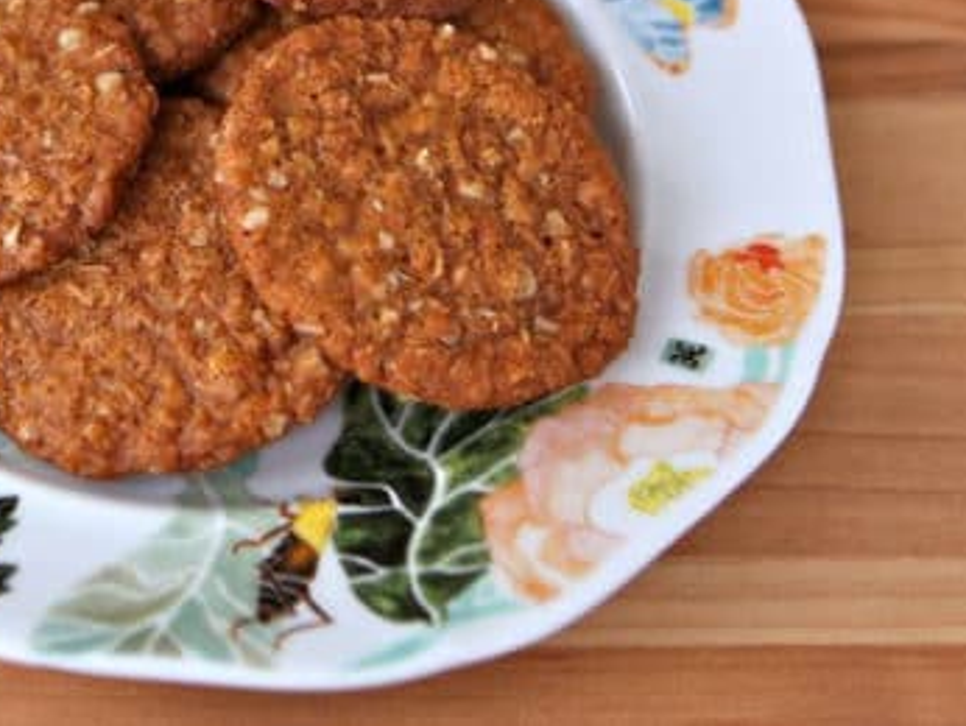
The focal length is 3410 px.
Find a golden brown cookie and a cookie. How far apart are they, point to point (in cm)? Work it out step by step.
Golden brown cookie: at (140, 336), depth: about 54.1 cm
Cookie: at (425, 213), depth: about 54.3 cm
Gap in the image plane: about 4.9 cm
Depth gap = 54.3 - 54.1 = 0.2 cm
Distance = sqrt(gap in the image plane^2 + depth gap^2) = sqrt(4.9^2 + 0.2^2) = 4.9 cm
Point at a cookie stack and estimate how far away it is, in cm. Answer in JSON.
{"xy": [221, 138], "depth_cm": 55.3}
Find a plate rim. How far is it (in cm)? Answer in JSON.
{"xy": [160, 663], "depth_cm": 50.1}
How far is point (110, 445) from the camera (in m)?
0.530
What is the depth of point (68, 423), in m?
0.532
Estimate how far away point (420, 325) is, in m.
0.532
